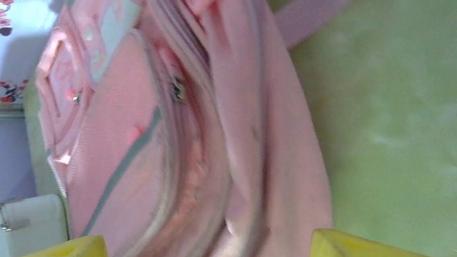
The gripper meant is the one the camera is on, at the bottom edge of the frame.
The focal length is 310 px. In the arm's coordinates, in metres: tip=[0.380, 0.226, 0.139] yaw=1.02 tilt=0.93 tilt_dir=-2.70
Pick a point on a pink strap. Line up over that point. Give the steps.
Pink strap: at (316, 6)
Going straight down, the gripper lands at: (372, 188)
Offset right in the picture ≈ -0.027 m
Offset up in the picture ≈ 0.110 m
Picture right, in the arm's axes = (cos(yaw), sin(yaw)) = (cos(1.02), sin(1.02)) = (0.523, 0.852)
Picture up, in the arm's axes = (-sin(yaw), cos(yaw)) = (-0.852, 0.523)
Move = offset right × picture right + offset up × picture up = -0.027 × (0.523, 0.852) + 0.110 × (-0.852, 0.523) = (-0.108, 0.035) m
Goal = tip + move = (0.380, 0.226) + (-0.108, 0.035) = (0.272, 0.261) m
Length of the move = √((-0.108)² + 0.035²) = 0.114 m
Lined up to begin with (within 0.02 m)? 0.114 ≥ 0.02, so no
